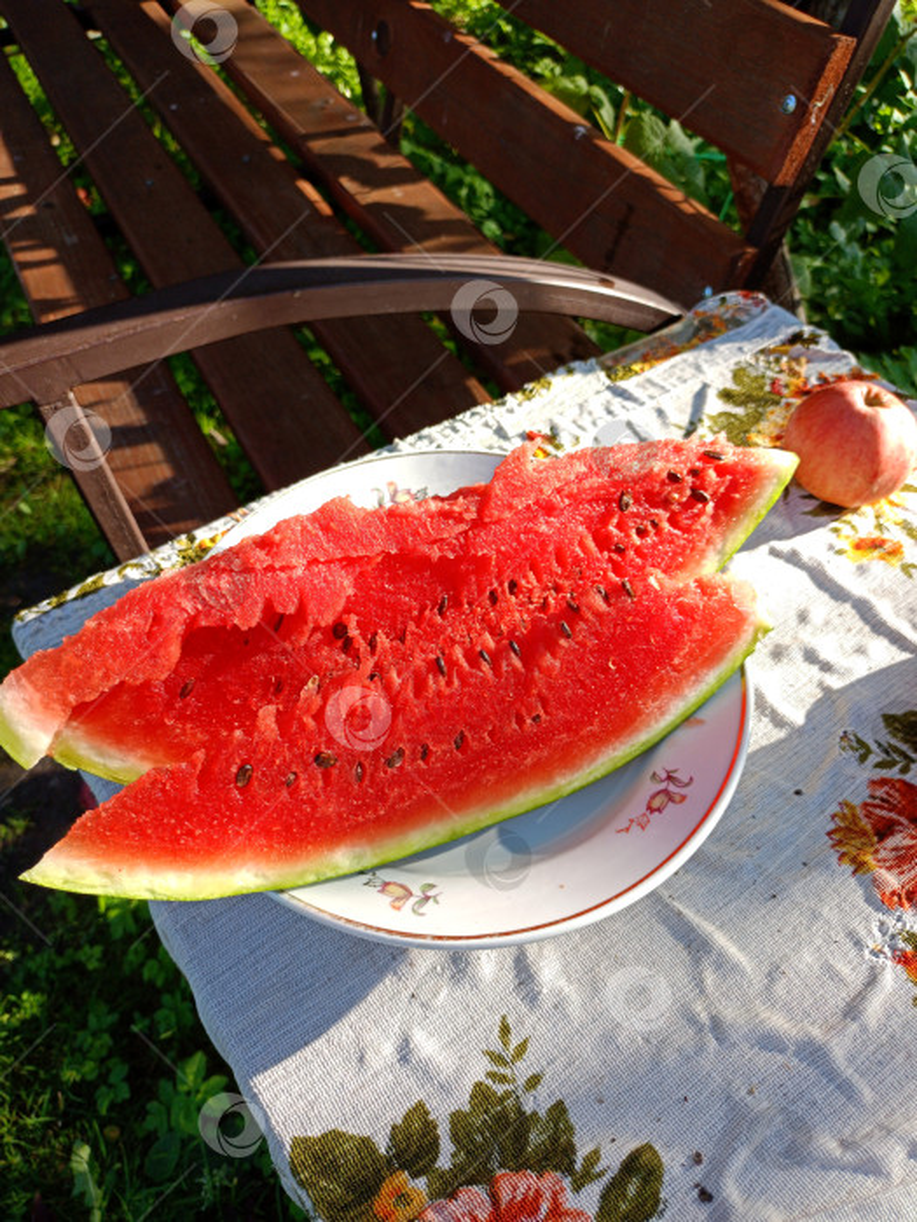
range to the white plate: 50.4 cm.
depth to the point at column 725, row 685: 52.4 cm.
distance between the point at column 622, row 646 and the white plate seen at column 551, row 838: 9.4 cm.
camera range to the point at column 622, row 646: 52.8 cm.
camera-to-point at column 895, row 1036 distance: 48.5 cm.
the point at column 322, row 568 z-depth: 52.8 cm.
